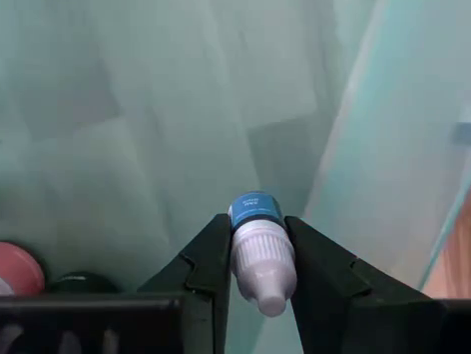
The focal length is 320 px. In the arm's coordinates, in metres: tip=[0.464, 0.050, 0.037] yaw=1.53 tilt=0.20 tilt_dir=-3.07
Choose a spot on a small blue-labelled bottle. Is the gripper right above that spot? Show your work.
Small blue-labelled bottle: at (259, 248)
Where the gripper would land: (264, 233)
Offset right in the picture: about -0.002 m
Offset up in the picture: about 0.005 m, ignoring height (the point only appears below the landing spot because of the viewpoint)
Picture right, in the arm's axes = (cos(yaw), sin(yaw)) = (cos(1.53), sin(1.53)) = (0.041, 0.999)
Picture up, in the arm's axes = (-sin(yaw), cos(yaw)) = (-0.999, 0.041)
Move = offset right * picture right + offset up * picture up = -0.002 * (0.041, 0.999) + 0.005 * (-0.999, 0.041) = (-0.005, -0.002) m
Target = tip + move = (0.464, 0.050) + (-0.005, -0.002) = (0.459, 0.048) m
Distance to move = sqrt((-0.005)^2 + (-0.002)^2) = 0.005 m
Lined up (within 0.02 m)? 0.005 < 0.02, so yes
